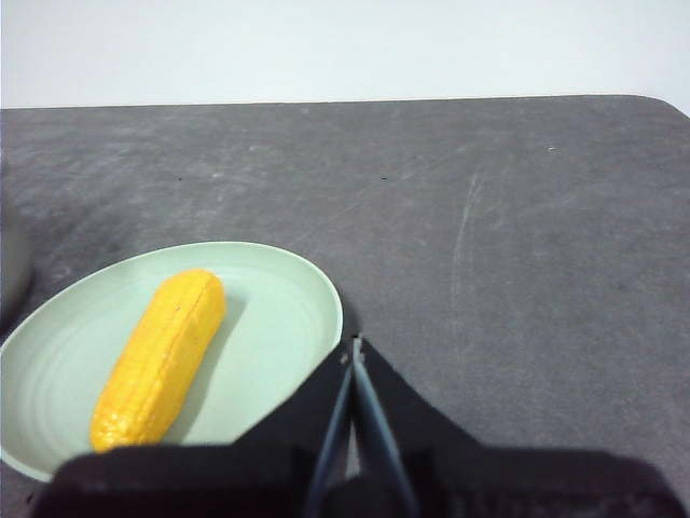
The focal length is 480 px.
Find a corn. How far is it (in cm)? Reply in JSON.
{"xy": [140, 404], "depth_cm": 23.3}
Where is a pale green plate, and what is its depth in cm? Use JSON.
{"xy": [281, 326], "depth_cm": 31.9}
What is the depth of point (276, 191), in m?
0.503
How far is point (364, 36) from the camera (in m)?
0.706
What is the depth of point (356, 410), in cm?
11.3
